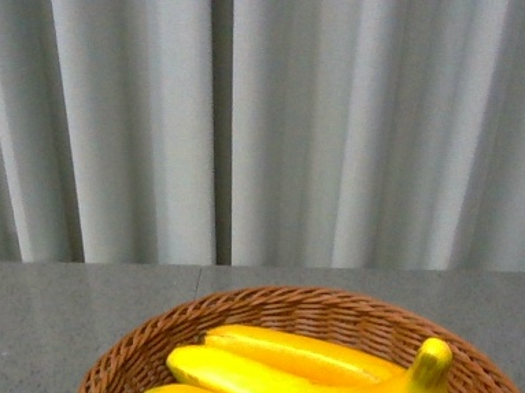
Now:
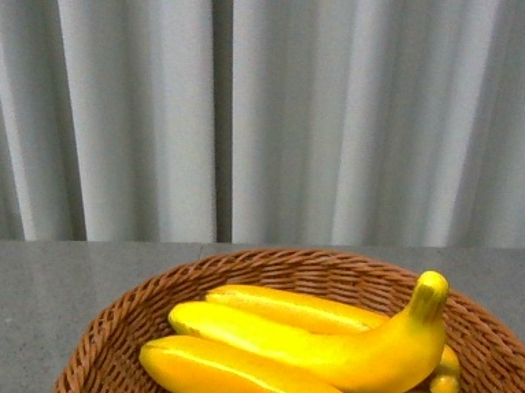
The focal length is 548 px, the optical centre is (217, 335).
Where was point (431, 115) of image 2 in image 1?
[433, 138]
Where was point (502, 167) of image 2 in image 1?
[505, 190]
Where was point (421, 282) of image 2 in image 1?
[425, 349]
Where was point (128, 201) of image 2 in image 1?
[126, 222]
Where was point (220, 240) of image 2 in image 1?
[219, 262]
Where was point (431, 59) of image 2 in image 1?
[434, 82]
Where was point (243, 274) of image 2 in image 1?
[242, 312]
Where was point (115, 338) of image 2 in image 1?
[113, 388]
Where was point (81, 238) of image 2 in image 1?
[79, 260]
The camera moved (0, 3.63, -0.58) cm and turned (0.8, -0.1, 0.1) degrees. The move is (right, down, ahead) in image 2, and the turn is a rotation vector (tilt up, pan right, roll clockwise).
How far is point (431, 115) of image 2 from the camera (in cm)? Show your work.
Match in image 1: (433, 138)
Lens distortion: small
Corrected for the turn = (433, 138) rotated by (-0.8, 0.1, -0.1) degrees = (433, 146)
Disparity in y = 146 - 115 = 31 px
Pixels from centre = 146 - 335 = -189 px
Depth = (focal length * move down - pixels from centre * move ahead) / disparity = (548 * 3.63 - (-189) * (-0.58)) / 31 = (1989.24 - 109.62) / 31 = 1879.62 / 31 = 60.6 cm
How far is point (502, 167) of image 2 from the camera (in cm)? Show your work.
Match in image 1: (505, 190)
Lens distortion: small
Corrected for the turn = (505, 190) rotated by (-0.8, 0.1, -0.1) degrees = (505, 198)
Disparity in y = 198 - 167 = 31 px
Pixels from centre = 198 - 335 = -137 px
Depth = (focal length * move down - pixels from centre * move ahead) / disparity = (548 * 3.63 - (-137) * (-0.58)) / 31 = (1989.24 - 79.46) / 31 = 1909.78 / 31 = 61.6 cm
